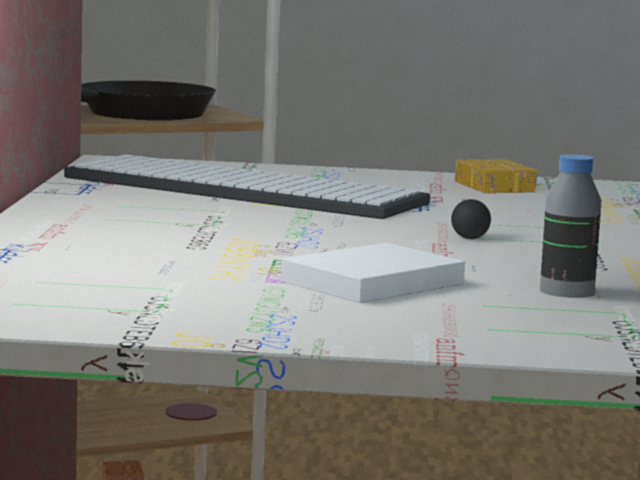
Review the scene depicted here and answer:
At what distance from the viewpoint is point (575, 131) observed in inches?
205.71

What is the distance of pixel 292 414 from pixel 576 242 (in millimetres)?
2604

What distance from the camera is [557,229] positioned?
1.499m

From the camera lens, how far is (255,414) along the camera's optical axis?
295.1 cm

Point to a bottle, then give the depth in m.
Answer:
(571, 231), 1.494 m

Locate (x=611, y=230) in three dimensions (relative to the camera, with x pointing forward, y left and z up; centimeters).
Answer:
(184.5, -32.4, 1.1)

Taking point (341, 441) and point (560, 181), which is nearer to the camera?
point (560, 181)

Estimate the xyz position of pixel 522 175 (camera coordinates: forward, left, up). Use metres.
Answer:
(2.070, -0.252, 0.080)

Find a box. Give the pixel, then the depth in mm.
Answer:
[495,176], 2058 mm

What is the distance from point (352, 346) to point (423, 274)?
8.43 inches

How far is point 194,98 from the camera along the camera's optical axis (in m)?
2.823

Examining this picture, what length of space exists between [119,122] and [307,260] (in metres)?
1.315

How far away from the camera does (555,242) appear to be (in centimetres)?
150.2

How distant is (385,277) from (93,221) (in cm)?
43.1

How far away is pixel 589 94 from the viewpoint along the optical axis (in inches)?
204.36

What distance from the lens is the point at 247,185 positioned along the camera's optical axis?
1941mm

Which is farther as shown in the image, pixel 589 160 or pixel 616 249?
pixel 616 249

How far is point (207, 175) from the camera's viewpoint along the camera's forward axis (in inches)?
78.85
